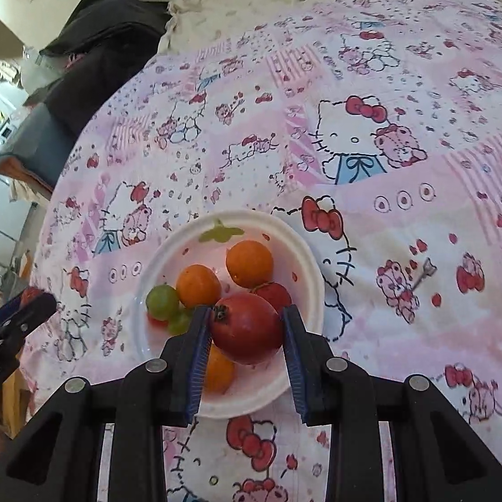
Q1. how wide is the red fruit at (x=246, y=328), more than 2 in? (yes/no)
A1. No.

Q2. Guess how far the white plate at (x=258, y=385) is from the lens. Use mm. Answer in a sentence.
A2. The estimated depth of the white plate at (x=258, y=385) from the camera is 207 mm.

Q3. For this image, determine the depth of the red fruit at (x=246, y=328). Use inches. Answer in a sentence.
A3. Along the camera's viewing axis, the red fruit at (x=246, y=328) is 4.1 in out.

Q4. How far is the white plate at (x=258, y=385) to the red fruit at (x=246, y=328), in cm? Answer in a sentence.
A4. As the crow flies, the white plate at (x=258, y=385) to the red fruit at (x=246, y=328) is 13.4 cm.

